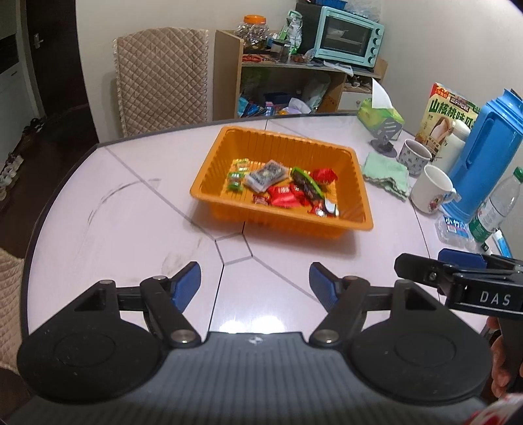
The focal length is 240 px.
> camera frame is x right, y down, z forward. where is the snacks, in centimetres?
4.4, -3.3, 42.2
